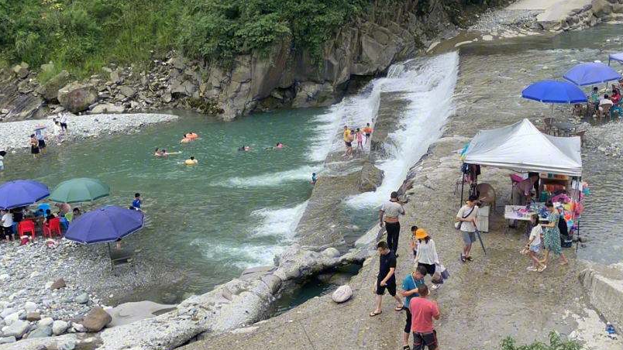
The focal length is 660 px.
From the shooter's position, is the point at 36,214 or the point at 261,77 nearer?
the point at 36,214

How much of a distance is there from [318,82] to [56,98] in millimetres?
13652

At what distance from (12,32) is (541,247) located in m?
34.4

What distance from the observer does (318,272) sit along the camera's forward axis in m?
13.7

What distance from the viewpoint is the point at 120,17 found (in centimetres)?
3890

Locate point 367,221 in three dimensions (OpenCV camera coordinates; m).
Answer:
(1.45, 1.21, 16.85)

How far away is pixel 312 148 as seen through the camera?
2601cm

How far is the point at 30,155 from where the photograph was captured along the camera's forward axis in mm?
27645

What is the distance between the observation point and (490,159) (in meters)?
12.6

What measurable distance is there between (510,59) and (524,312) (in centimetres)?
2167

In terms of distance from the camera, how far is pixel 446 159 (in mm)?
17535

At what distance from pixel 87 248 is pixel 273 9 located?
18.0 metres

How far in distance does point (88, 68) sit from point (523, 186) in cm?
2886

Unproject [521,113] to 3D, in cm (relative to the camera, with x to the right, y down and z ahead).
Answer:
(675, -198, 2070)

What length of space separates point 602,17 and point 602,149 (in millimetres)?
23822

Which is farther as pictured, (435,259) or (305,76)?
(305,76)

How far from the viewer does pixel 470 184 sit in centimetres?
1395

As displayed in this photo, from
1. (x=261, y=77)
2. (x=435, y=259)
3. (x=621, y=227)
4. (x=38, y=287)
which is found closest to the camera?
(x=435, y=259)

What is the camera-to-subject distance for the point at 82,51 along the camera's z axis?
36.8 metres

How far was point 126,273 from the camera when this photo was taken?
16.0m

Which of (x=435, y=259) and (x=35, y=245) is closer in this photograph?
(x=435, y=259)

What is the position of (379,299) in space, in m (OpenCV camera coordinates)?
(1.08, 1.98, 10.43)

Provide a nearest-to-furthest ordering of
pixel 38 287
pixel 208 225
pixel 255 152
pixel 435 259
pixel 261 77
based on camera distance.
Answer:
1. pixel 435 259
2. pixel 38 287
3. pixel 208 225
4. pixel 255 152
5. pixel 261 77
